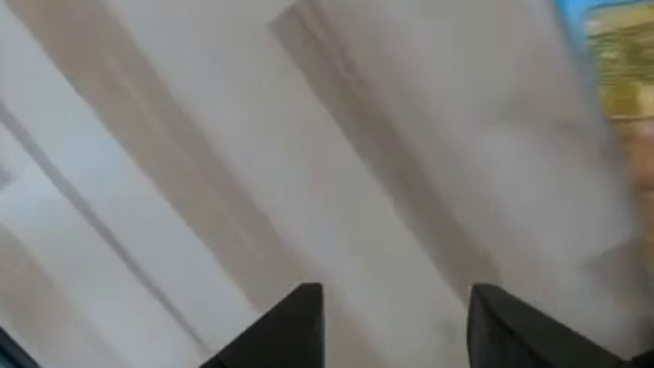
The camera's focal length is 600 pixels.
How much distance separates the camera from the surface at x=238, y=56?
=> 249 millimetres.
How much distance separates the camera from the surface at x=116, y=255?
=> 302 millimetres.
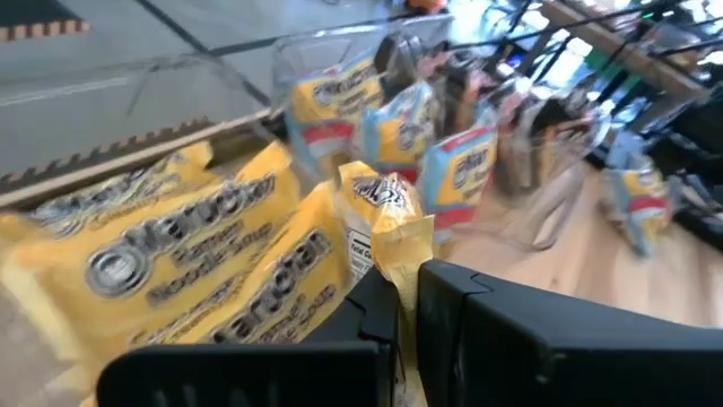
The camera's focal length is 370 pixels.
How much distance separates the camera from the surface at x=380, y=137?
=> 280 millimetres.
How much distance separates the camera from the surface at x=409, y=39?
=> 451 millimetres.
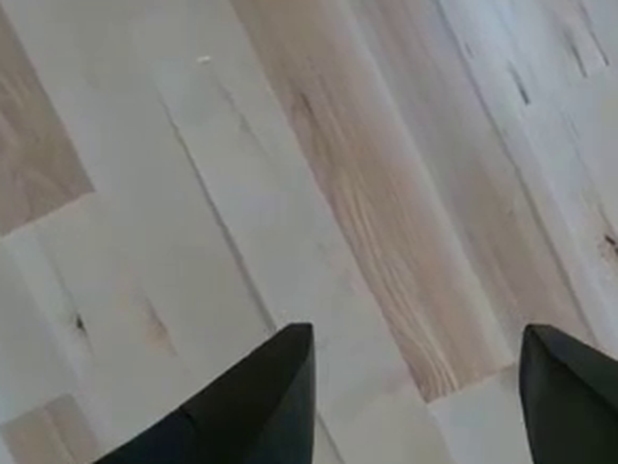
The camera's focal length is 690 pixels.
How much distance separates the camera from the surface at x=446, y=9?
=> 281 millimetres.
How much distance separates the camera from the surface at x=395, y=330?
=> 294 millimetres.
